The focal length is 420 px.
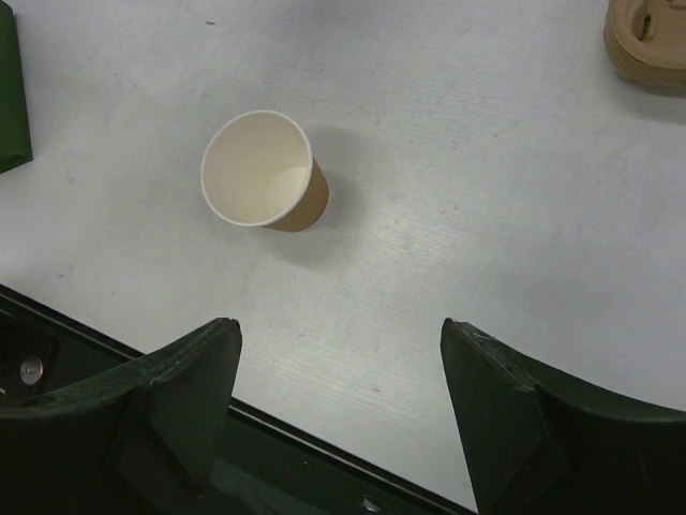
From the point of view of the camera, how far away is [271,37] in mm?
422

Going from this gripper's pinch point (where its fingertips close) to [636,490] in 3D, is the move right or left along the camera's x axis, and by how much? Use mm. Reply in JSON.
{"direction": "right", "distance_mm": 41}

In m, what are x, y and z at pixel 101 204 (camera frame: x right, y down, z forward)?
(-0.259, -0.056, 0.453)

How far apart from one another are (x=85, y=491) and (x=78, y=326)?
0.450 m

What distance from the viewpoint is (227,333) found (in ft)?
0.445

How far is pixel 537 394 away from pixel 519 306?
0.885 ft

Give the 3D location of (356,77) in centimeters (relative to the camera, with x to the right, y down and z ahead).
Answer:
(1.4, -16.6, 39.1)

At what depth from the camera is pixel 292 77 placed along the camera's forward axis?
1.343 feet

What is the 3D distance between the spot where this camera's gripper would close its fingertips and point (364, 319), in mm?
214

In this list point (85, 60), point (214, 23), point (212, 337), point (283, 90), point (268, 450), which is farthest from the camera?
point (85, 60)

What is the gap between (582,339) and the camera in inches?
12.32

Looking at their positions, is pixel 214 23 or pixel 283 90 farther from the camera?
pixel 214 23

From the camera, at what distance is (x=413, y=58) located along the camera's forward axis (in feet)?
1.241

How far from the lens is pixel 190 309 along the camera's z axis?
0.407 meters

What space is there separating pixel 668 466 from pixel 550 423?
24mm

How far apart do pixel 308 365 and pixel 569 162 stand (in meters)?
0.272

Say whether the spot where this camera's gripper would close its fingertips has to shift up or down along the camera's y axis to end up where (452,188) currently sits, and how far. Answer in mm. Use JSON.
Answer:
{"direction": "up", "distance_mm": 75}

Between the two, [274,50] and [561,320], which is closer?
[561,320]

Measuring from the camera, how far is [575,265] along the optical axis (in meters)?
0.321

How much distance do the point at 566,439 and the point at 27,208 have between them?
582mm

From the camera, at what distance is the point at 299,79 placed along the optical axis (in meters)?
0.407

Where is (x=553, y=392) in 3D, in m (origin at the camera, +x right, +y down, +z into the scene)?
(0.040, 0.025, 0.078)

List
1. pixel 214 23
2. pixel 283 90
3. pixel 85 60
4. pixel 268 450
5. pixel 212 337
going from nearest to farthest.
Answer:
pixel 212 337, pixel 268 450, pixel 283 90, pixel 214 23, pixel 85 60

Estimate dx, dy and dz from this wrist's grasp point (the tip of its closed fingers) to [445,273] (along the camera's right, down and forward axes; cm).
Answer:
(8.9, -0.5, 19.7)

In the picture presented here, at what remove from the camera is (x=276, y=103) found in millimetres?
411

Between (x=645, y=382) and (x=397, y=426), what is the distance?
184 millimetres

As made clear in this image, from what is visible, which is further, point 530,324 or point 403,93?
point 403,93
